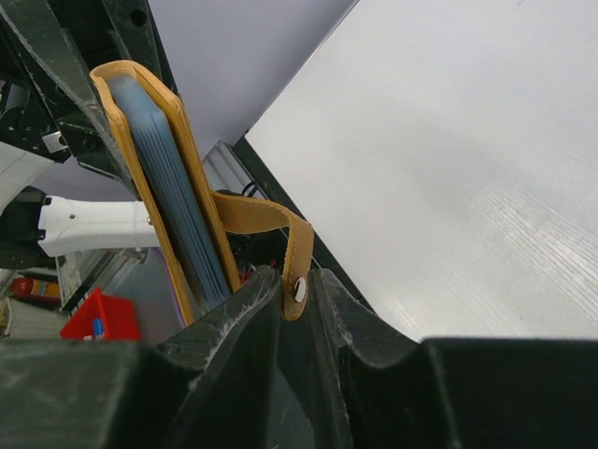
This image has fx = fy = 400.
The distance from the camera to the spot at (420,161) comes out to 54.0 cm.
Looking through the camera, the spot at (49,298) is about 257.9 cm away.
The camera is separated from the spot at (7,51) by 26.1 cm.
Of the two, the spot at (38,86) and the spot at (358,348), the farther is the spot at (38,86).
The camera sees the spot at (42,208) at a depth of 48.7 cm.
